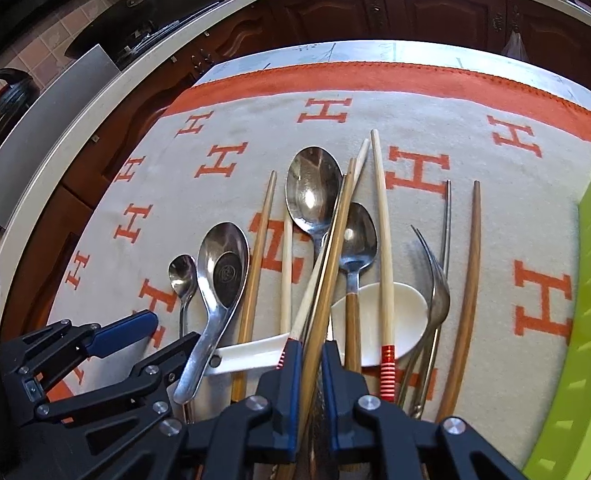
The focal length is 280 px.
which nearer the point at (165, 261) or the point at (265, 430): the point at (265, 430)
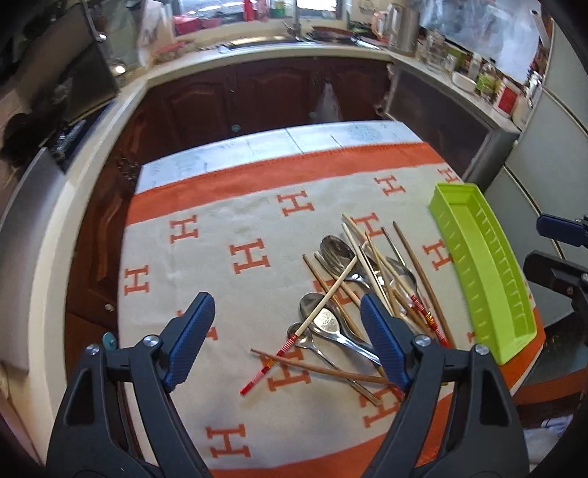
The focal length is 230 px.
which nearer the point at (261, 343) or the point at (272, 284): the point at (261, 343)
